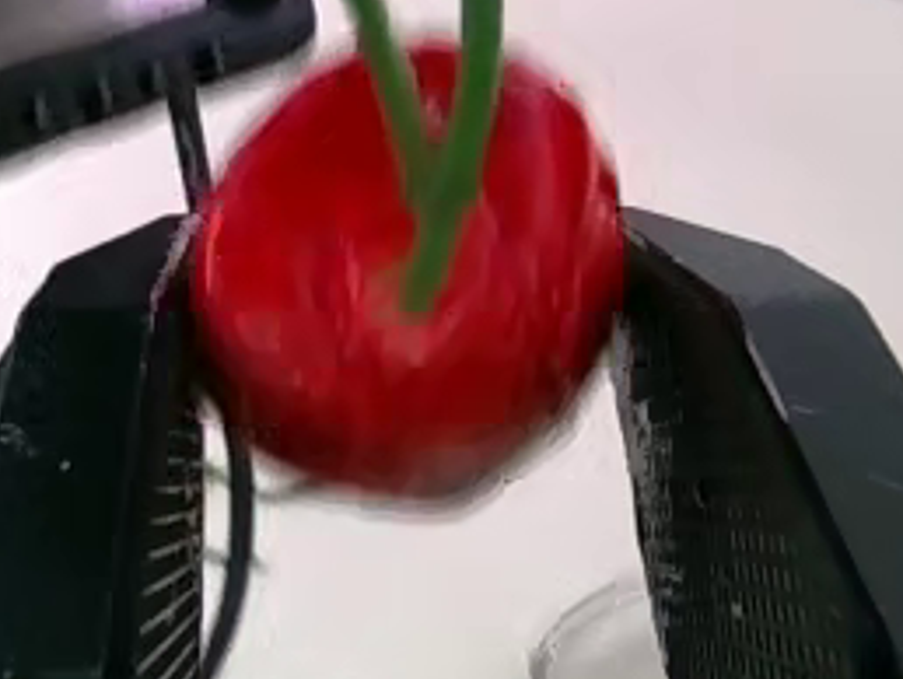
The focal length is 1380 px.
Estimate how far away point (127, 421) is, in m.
0.068
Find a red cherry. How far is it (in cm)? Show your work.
Location: (369, 397)
Endpoints: (193, 274), (620, 283)
Size in the image = sqrt((620 - 193)**2 + (283 - 274)**2) = 427 px
True size ~ 2.5 cm
Depth = focal length * true size / size in the image = 1380 * 2.5 / 427 = 8.1 cm
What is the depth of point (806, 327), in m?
0.071
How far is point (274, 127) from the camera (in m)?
0.086
